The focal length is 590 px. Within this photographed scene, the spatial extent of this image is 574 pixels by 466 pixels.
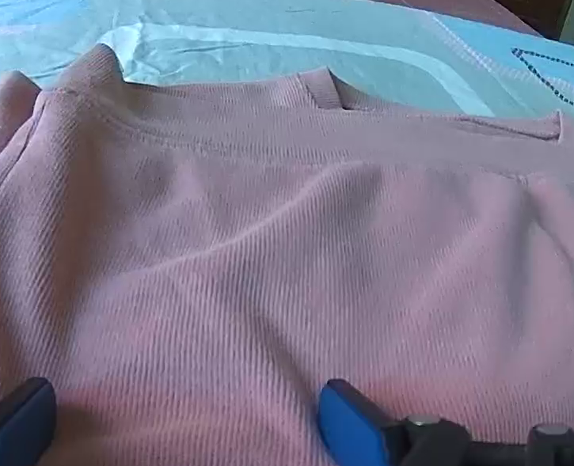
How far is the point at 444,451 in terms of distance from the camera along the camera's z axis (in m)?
0.093

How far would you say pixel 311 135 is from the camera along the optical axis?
0.890ft

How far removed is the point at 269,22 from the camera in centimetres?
41.6

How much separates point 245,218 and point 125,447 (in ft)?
0.322

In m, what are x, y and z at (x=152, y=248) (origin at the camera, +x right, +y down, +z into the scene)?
(-0.044, 0.005, 0.188)

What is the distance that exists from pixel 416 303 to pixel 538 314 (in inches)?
1.80

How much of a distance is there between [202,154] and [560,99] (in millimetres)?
333

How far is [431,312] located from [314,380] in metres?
0.049

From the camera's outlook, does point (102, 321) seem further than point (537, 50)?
No

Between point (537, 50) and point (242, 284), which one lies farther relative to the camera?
point (537, 50)

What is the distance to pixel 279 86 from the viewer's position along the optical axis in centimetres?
31.4

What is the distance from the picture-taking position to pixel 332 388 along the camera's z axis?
136 millimetres

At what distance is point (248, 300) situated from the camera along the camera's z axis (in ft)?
0.575

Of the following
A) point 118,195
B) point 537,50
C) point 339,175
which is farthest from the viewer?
point 537,50

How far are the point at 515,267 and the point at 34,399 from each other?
16.4cm

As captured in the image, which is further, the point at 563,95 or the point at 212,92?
the point at 563,95

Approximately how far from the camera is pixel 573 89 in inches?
18.24

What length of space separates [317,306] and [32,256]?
0.088m

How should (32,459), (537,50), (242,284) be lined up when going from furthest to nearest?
(537,50) > (242,284) > (32,459)

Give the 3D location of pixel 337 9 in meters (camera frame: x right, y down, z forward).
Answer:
(0.047, -0.187, 0.474)

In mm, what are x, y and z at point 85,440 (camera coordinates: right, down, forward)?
(-48, 50, 130)

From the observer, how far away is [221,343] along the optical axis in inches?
6.37

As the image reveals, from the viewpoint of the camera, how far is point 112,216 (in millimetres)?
194
